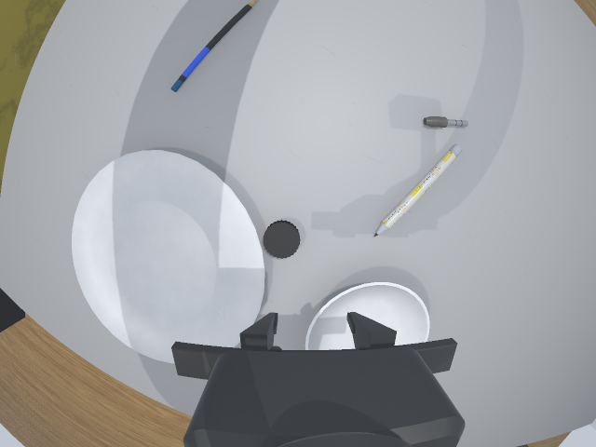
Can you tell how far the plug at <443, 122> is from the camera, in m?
0.234 m.
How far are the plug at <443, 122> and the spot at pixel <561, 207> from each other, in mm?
246 mm.
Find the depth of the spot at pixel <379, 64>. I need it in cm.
23.5 cm.
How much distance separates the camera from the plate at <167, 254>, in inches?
10.2 in.
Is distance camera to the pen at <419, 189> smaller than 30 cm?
Yes.
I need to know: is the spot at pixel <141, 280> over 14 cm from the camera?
Yes.
